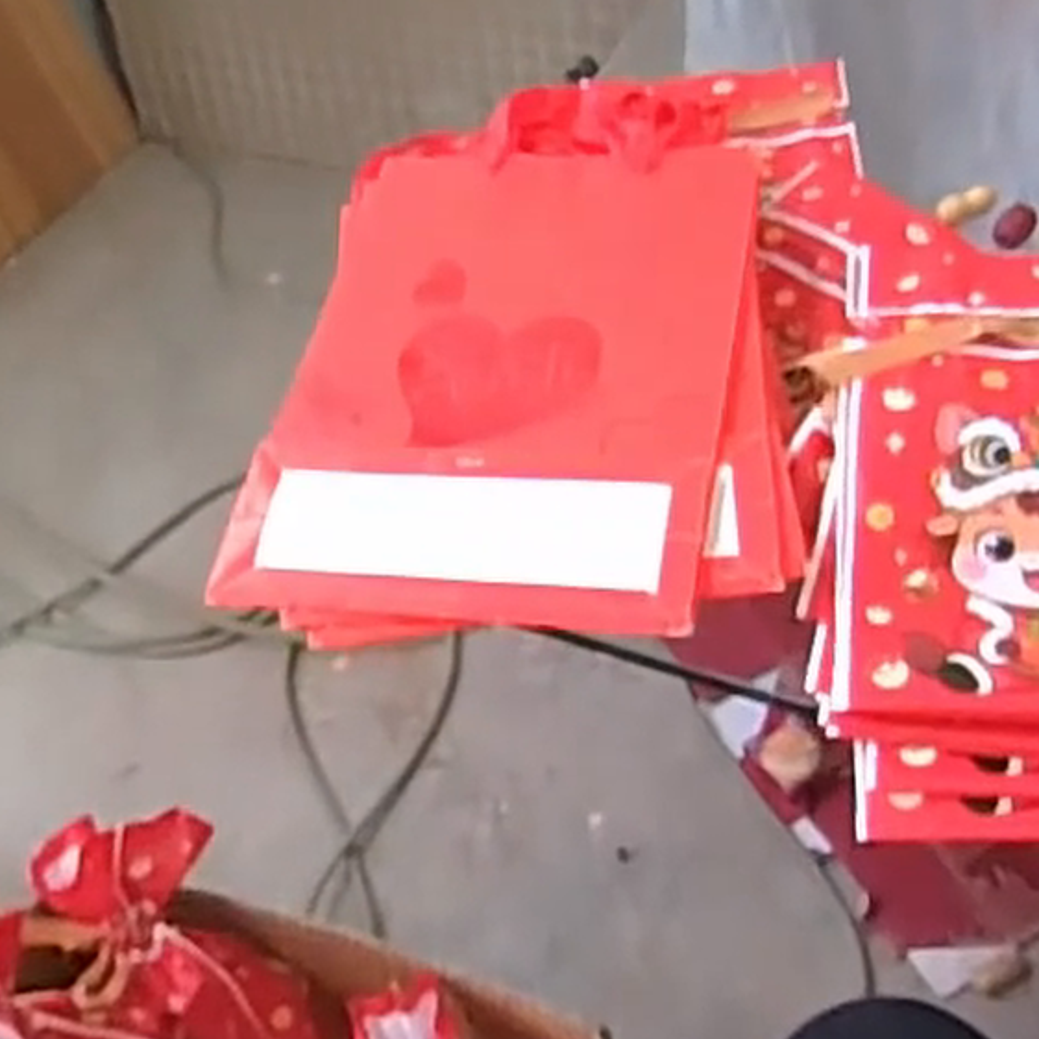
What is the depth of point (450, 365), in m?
0.637
